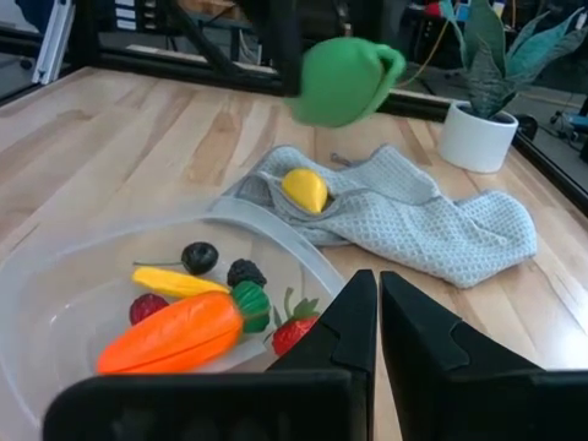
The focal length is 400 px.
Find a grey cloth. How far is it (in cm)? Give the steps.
Location: (466, 238)
Endpoints: (256, 166), (536, 249)
Size in pixels = √((536 - 256)² + (249 - 166)²) = 292 px
Physical size ≈ 29.3 cm
Depth = focal length · physical size / size in pixels = 400 · 29.3 / 292 = 40.1 cm
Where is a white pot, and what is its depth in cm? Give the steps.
Location: (477, 139)
Endpoints: (444, 126), (507, 147)
Size in pixels = √((507 - 444)² + (147 - 126)²) = 66 px
Physical size ≈ 9.2 cm
Depth = focal length · physical size / size in pixels = 400 · 9.2 / 66 = 55.8 cm
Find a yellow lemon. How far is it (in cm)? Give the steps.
Location: (305, 189)
Endpoints: (290, 171), (323, 205)
Size in pixels = √((323 - 290)² + (205 - 171)²) = 47 px
Physical size ≈ 4.7 cm
Depth = focal length · physical size / size in pixels = 400 · 4.7 / 47 = 40.0 cm
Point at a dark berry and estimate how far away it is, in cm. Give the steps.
Location: (243, 271)
Endpoints: (228, 273), (261, 273)
Size in pixels = 261 - 228 = 33 px
Physical size ≈ 2.1 cm
Depth = focal length · physical size / size in pixels = 400 · 2.1 / 33 = 25.5 cm
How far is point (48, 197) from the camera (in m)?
0.344
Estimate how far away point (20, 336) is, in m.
0.228
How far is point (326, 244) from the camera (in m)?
0.356
